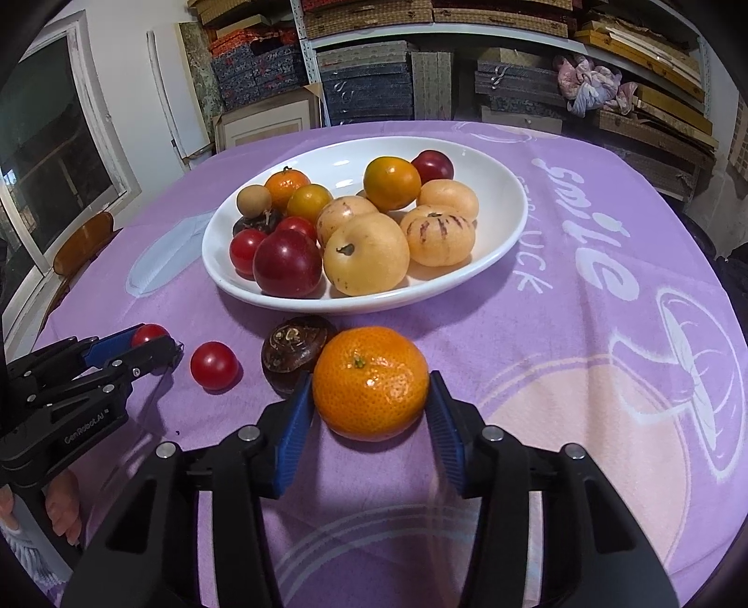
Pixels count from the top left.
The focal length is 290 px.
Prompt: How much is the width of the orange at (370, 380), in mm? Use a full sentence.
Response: From the image, the width of the orange at (370, 380) is estimated at 45 mm.

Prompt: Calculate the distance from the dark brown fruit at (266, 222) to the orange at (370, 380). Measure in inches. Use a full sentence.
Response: The dark brown fruit at (266, 222) and the orange at (370, 380) sit about 6.1 in from each other.

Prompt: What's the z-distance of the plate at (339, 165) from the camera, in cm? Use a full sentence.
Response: The camera is separated from the plate at (339, 165) by 28.7 cm.

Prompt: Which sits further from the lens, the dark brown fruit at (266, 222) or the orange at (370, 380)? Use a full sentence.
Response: Depth comparison of the orange at (370, 380) and the dark brown fruit at (266, 222): the farther is the dark brown fruit.

